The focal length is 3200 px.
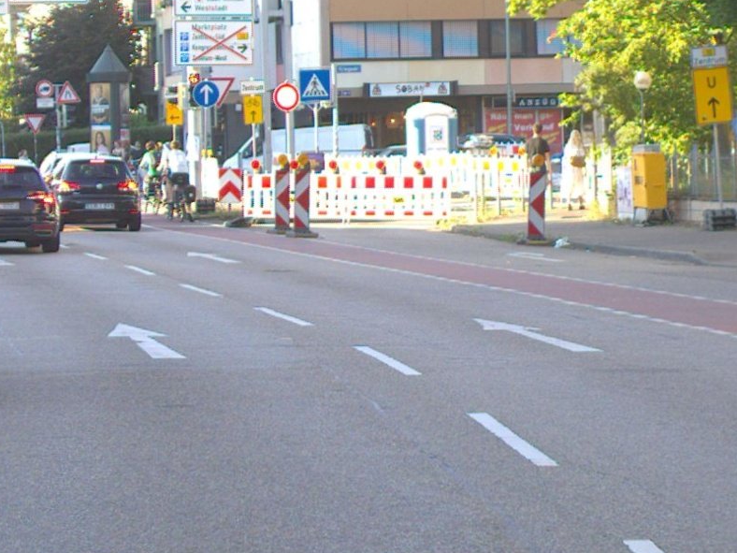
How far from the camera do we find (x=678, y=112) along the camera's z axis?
62.8m

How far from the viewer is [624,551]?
1198 cm

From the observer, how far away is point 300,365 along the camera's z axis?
2215 centimetres

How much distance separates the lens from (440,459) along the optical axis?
50.8 ft

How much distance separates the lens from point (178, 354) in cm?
2333

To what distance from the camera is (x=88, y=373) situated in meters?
21.4

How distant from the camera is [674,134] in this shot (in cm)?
6364

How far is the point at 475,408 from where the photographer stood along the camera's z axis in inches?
728
